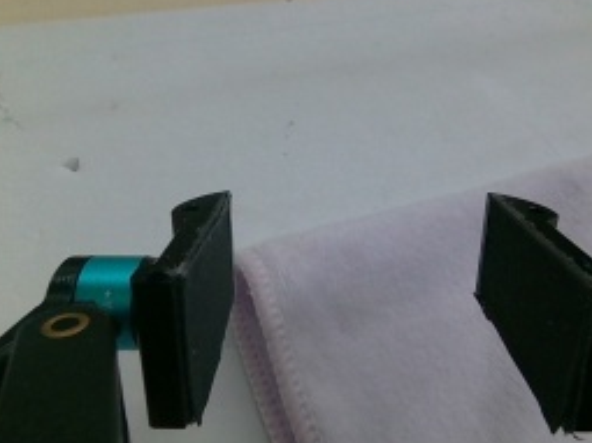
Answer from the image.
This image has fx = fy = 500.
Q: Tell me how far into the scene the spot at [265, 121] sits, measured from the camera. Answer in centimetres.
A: Close to 20.4 centimetres.
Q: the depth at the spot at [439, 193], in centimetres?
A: Approximately 19.2 centimetres.
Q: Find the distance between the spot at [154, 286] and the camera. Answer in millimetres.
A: Approximately 71 millimetres.
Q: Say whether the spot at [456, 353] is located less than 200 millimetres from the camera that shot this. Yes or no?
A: Yes
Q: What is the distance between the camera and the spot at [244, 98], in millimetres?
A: Roughly 212 millimetres.
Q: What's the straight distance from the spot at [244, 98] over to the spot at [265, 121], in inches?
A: approx 0.7 inches
